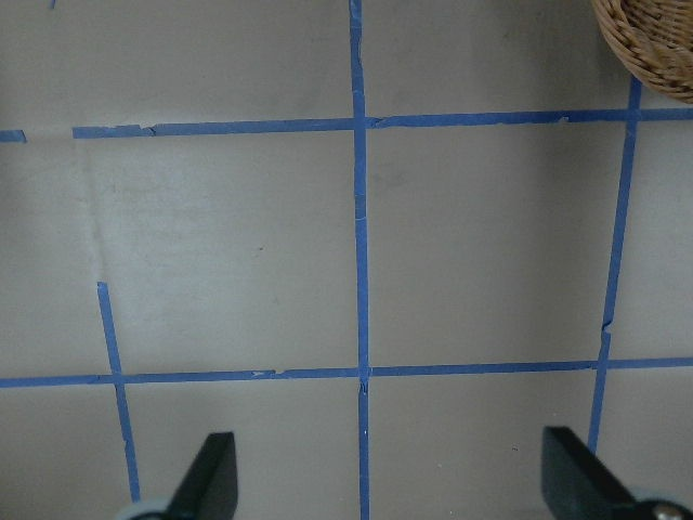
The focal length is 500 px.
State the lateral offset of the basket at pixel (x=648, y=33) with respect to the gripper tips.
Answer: 0.227 m right or so.
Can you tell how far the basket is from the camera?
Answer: The camera is 0.400 m from the basket.
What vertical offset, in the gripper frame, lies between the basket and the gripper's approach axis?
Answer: Looks like 0.211 m up.
